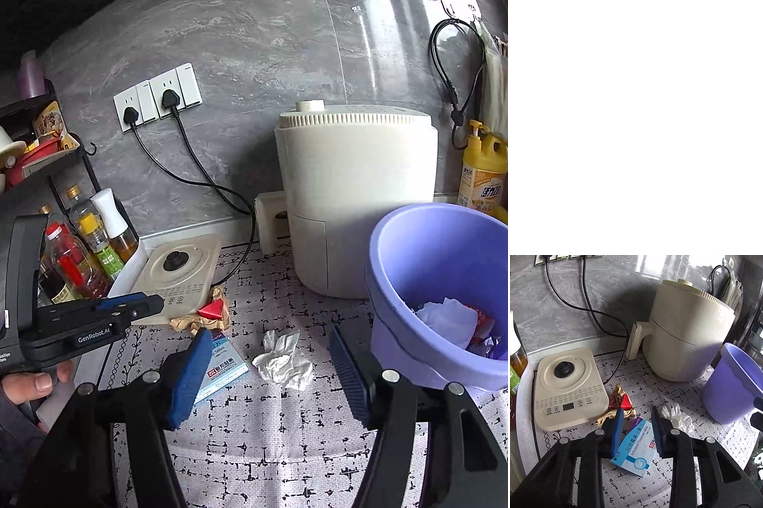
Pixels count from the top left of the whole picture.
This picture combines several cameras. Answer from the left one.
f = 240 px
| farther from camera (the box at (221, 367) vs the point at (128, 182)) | the point at (128, 182) |
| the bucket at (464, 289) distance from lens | 20.2 centimetres |
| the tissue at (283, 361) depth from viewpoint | 25.9 centimetres |
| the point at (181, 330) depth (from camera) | 33.5 centimetres |
